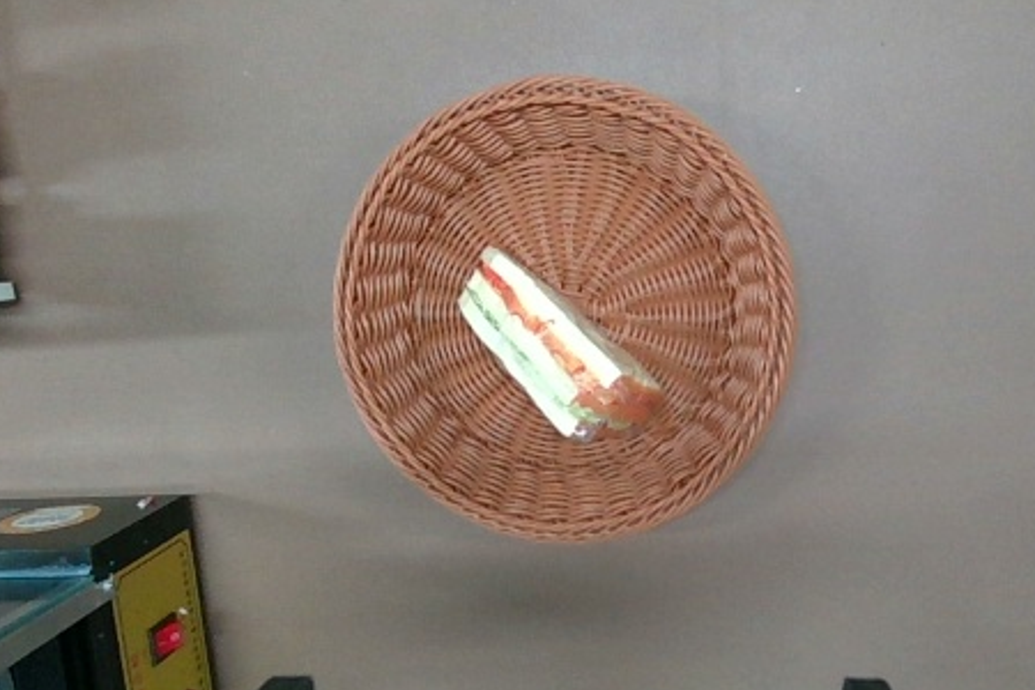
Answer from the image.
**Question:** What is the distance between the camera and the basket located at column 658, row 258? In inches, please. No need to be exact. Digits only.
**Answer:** 23

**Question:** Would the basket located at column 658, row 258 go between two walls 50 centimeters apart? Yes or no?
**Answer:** Yes.

